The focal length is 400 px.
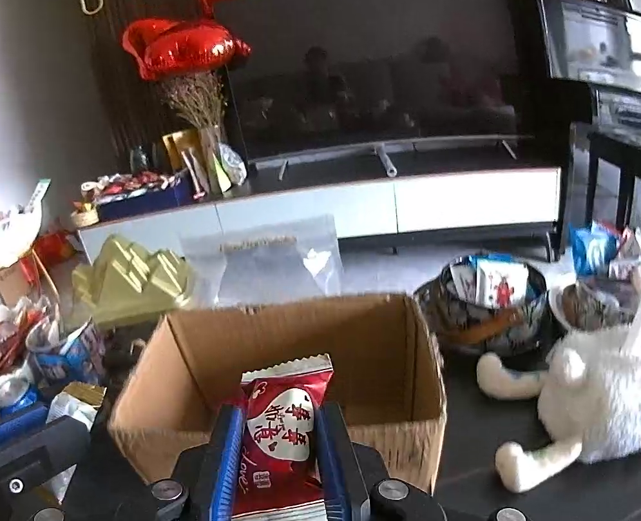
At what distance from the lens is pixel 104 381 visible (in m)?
0.42

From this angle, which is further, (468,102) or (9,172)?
(9,172)

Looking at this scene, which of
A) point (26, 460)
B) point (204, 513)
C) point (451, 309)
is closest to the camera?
point (204, 513)

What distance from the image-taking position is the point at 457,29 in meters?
1.34

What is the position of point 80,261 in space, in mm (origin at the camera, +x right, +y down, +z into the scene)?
(-1557, -30, 2255)

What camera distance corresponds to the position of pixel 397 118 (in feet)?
5.04

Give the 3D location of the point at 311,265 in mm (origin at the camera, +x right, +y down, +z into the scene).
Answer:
(-11, 7, 504)

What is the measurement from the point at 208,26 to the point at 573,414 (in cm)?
146.7

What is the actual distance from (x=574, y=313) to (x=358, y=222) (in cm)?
100.0

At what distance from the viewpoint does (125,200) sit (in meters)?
1.41

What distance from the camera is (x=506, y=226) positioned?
140.7cm

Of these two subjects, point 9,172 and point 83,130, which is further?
point 83,130

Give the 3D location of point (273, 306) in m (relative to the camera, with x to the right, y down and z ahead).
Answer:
(-0.042, 0.041, 0.352)

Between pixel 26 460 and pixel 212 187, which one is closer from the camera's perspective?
pixel 26 460

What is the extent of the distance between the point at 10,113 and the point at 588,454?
3256mm

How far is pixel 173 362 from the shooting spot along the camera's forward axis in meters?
0.36

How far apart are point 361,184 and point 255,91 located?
590 mm

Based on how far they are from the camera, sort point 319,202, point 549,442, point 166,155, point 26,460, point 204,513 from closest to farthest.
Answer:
point 204,513, point 26,460, point 549,442, point 319,202, point 166,155

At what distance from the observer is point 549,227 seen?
139.7 centimetres

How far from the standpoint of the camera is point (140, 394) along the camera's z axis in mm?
288

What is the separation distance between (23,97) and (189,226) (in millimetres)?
2145

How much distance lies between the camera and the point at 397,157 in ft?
5.07

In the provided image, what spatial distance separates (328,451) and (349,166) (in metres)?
1.49
